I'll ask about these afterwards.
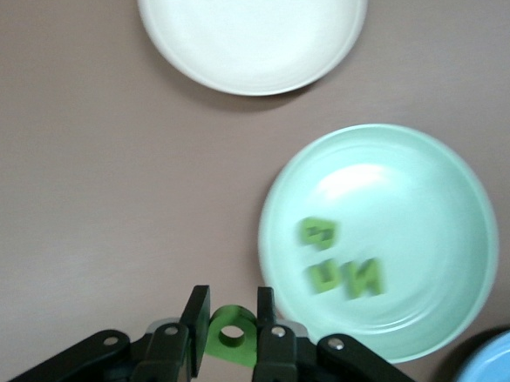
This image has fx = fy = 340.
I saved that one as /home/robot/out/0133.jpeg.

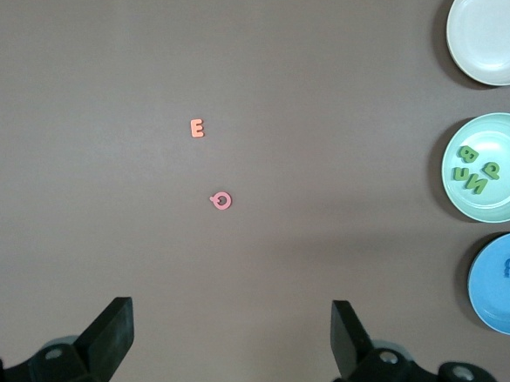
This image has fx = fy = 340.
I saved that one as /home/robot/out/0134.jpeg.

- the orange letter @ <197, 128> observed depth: 0.61 m
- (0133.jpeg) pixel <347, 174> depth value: 0.30 m
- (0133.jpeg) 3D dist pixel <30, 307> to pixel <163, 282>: 0.11 m
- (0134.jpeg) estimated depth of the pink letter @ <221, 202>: 0.63 m
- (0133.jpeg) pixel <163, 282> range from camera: 0.29 m
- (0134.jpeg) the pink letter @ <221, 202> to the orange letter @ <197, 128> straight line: 0.14 m
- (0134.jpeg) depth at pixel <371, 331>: 0.65 m
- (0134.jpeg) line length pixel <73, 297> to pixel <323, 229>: 0.49 m
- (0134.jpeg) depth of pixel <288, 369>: 0.66 m
